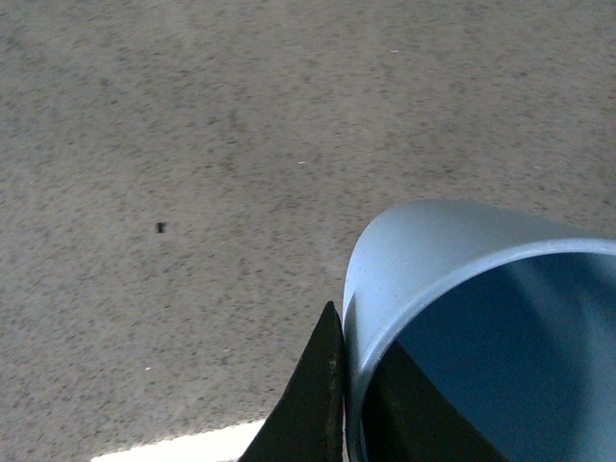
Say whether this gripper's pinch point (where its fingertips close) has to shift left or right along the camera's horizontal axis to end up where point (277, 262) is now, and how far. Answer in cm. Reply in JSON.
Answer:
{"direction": "left", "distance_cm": 3.0}

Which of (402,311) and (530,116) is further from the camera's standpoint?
(530,116)

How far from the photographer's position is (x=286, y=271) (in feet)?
0.866

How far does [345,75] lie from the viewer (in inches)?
10.28

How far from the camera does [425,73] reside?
0.262m

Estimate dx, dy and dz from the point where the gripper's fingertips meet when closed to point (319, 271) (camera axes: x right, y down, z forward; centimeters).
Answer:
(-0.1, 0.3, 16.3)

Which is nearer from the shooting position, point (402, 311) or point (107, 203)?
point (402, 311)

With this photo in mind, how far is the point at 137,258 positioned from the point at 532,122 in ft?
0.945

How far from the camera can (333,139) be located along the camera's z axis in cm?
26.2

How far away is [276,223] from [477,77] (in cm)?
17.1

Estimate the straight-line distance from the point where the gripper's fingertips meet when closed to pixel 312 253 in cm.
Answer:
16.3

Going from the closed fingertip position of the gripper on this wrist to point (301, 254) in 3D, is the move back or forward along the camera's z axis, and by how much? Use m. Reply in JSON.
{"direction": "forward", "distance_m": 0.162}

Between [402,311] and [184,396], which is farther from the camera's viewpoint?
[184,396]

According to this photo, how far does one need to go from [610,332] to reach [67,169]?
0.990ft

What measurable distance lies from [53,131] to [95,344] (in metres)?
0.149

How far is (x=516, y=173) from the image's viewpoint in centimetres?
26.4

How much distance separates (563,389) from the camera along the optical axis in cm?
12.0

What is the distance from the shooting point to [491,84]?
0.262 meters

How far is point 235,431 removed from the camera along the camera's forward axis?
0.881 ft

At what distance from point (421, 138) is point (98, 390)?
0.932 feet

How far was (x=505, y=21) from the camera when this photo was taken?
0.262m

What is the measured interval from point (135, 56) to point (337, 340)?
0.260 metres

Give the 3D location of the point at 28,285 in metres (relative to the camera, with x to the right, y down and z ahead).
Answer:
(-0.193, 0.034, 0.262)

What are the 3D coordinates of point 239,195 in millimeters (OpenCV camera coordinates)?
(-47, -28, 262)

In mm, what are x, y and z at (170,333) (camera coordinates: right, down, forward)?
(-95, 67, 265)
